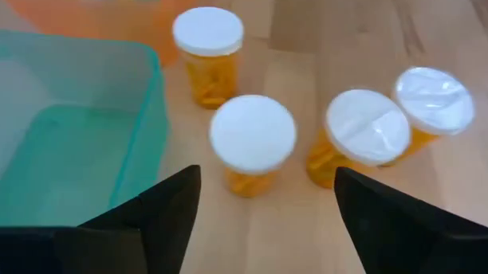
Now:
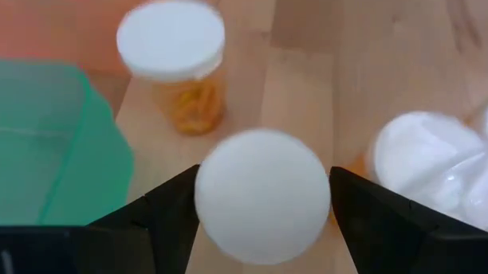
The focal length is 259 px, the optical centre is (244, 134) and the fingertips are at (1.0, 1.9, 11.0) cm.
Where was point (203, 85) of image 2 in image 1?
[228, 62]
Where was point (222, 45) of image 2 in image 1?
[242, 36]
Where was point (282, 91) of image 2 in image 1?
[278, 80]
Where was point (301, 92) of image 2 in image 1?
[292, 81]
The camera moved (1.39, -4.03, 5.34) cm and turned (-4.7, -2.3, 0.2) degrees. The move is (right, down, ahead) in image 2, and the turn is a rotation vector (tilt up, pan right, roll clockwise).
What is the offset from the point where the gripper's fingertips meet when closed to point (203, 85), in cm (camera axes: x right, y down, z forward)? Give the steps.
In image 1: (228, 62)
Lens distortion: small
Without the rotation = (228, 62) rotated by (4.7, 2.3, -0.2) degrees = (238, 39)
Shift in y = 39 - 85 = -46 px
Pixels from centre = 39 - 134 = -95 px
Depth = (focal length * move down - pixels from centre * move ahead) / shift = (259 * (-4.03) - (-95) * 5.34) / (-46) = (-1043.77 - (-507.3)) / (-46) = -536.47 / (-46) = 11.7 cm
Right of the camera = (x - centre x) * depth / focal length = (203 - 244) * 11.7 / 259 = -1.9 cm
Down from the camera = (y - centre y) * depth / focal length = (85 - 134) * 11.7 / 259 = -2.2 cm
Offset = (right, down, depth) - fingertips = (-1.9, -2.2, 11.7) - (1.0, 1.9, 11.0) = (-2.9, -4.1, 0.7) cm
Between the fingers? no
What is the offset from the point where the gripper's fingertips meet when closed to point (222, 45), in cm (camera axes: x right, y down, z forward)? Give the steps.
In image 1: (242, 36)
Lens distortion: small
Without the rotation = (242, 36) rotated by (4.7, 2.3, -0.2) degrees = (252, 11)
Shift in y = 11 - 45 = -34 px
Pixels from centre = 11 - 134 = -123 px
Depth = (focal length * move down - pixels from centre * move ahead) / shift = (259 * (-4.03) - (-123) * 5.34) / (-34) = (-1043.77 - (-656.82)) / (-34) = -386.95 / (-34) = 11.4 cm
Right of the camera = (x - centre x) * depth / focal length = (222 - 244) * 11.4 / 259 = -1.0 cm
Down from the camera = (y - centre y) * depth / focal length = (45 - 134) * 11.4 / 259 = -3.9 cm
Offset = (right, down, depth) - fingertips = (-1.0, -3.9, 11.4) - (1.0, 1.9, 11.0) = (-2.0, -5.8, 0.4) cm
Between the fingers? no
